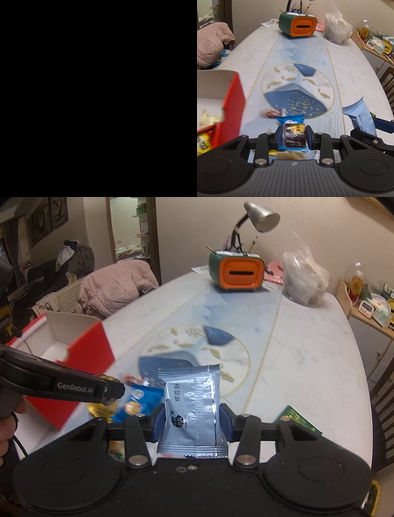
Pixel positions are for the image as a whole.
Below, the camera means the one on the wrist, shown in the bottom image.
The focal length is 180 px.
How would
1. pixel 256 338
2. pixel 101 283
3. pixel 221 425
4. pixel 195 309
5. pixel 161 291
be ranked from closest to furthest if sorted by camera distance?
pixel 221 425 < pixel 256 338 < pixel 195 309 < pixel 161 291 < pixel 101 283

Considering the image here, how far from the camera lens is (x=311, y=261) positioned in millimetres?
527

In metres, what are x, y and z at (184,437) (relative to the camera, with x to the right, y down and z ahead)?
(-0.006, 0.055, 0.132)

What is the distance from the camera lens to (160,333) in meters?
0.464

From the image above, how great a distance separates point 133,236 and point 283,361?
369.8cm

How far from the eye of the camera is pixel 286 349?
0.413 m

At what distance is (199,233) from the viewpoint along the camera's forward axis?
0.970 metres

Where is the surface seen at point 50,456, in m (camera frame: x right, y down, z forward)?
(-0.054, 0.034, 0.046)

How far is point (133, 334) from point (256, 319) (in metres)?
0.352

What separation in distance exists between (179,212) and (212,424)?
132.4 centimetres

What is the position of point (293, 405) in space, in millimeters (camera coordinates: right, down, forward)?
(184, 75, 298)

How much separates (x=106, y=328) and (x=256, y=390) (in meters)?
0.441

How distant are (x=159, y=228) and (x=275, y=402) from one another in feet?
4.485

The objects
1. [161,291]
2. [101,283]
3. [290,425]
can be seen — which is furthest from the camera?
[101,283]

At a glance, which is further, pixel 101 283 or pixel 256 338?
pixel 101 283

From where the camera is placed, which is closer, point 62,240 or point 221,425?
point 221,425

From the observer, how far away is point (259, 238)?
0.823 meters

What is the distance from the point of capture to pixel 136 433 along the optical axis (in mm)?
76

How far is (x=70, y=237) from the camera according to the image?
1451 millimetres

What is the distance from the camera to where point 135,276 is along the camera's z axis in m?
1.037

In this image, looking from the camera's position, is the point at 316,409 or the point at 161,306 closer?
the point at 316,409

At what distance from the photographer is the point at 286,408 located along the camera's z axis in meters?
0.294

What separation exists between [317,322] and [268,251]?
606 millimetres
